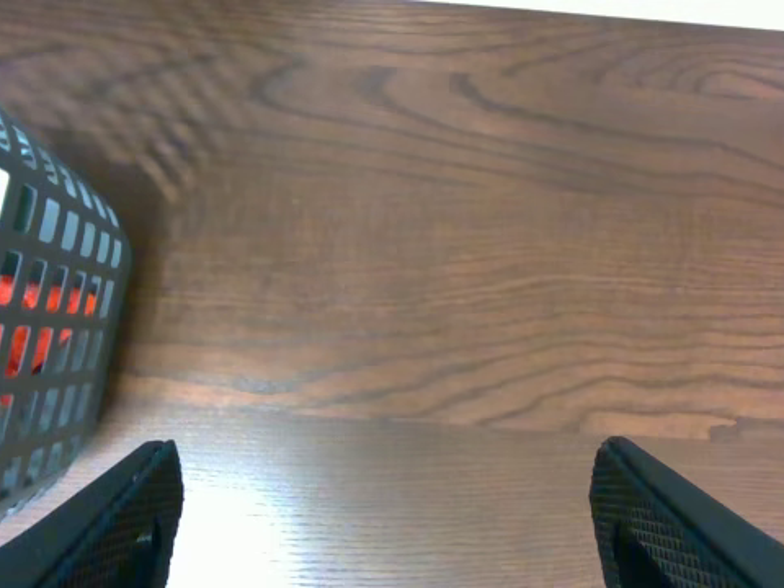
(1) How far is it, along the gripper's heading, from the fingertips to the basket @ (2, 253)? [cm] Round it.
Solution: 17 centimeters
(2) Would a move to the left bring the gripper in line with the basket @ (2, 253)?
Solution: Yes
